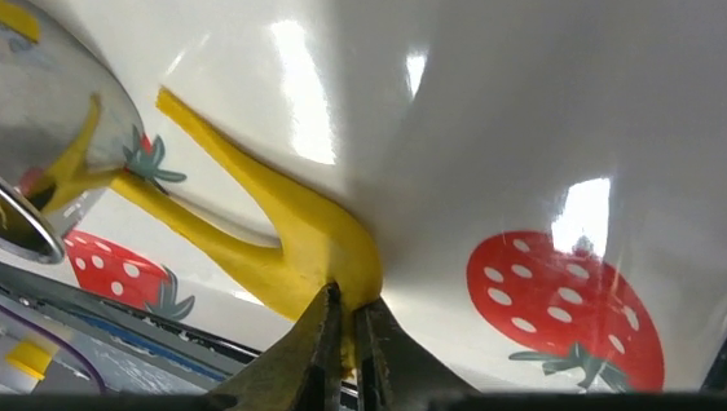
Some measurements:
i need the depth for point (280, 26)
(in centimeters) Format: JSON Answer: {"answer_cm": 9.5}
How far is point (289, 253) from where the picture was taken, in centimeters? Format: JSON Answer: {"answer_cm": 14.7}
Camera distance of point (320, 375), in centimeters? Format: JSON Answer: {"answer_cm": 9.6}
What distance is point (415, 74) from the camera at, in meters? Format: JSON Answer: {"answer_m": 0.090}
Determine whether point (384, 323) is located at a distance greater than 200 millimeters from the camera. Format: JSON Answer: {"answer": false}
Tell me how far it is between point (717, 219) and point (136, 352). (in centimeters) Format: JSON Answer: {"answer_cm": 41.4}
